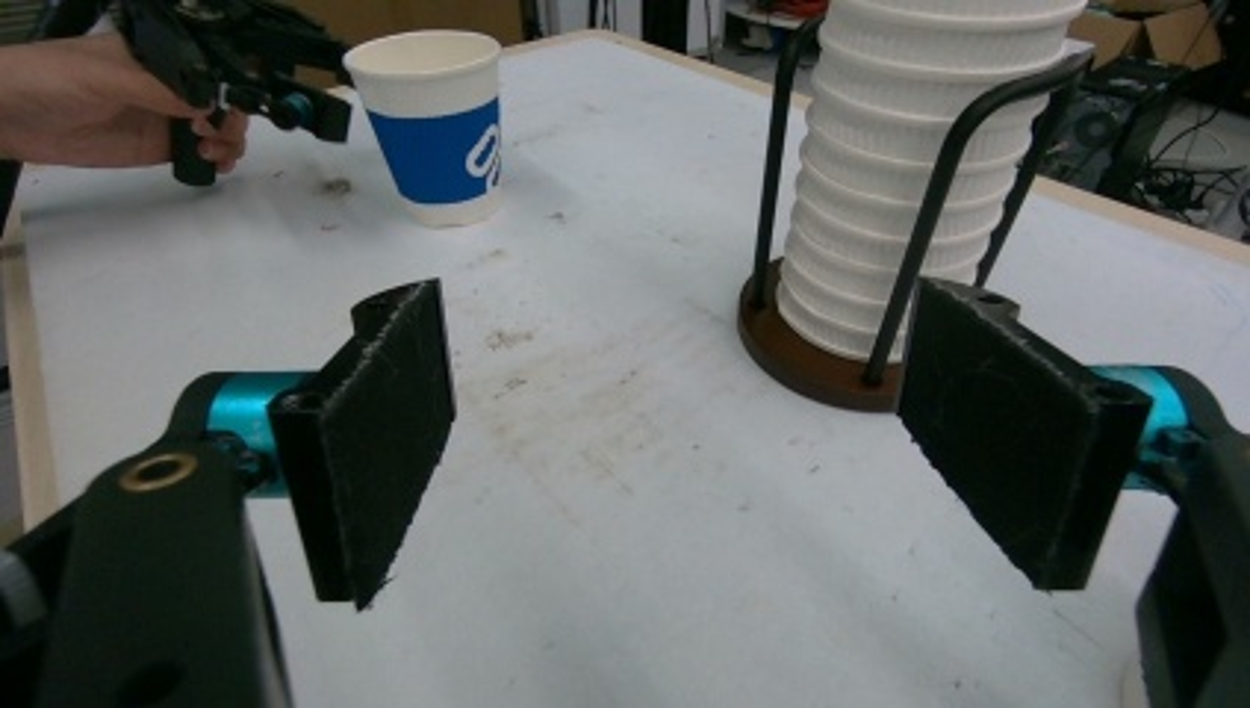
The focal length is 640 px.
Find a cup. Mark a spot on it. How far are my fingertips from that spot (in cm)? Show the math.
Where the fingertips would meet: at (676, 390), depth ≈ 11.2 cm
Cup: at (449, 137), depth ≈ 34.1 cm
Ahead = object depth − fingertip depth = 34.1 − 11.2 = 22.9 cm
Right of the fingertips ≈ -10.2 cm
Down from the fingertips ≈ -12.1 cm
Straight-line distance = √(ahead² + right² + down²) = √(22.9² + (-10.2)² + (-12.1)²) = 27.8 cm
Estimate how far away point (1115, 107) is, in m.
1.368
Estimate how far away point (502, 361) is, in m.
0.288
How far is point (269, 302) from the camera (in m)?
0.326
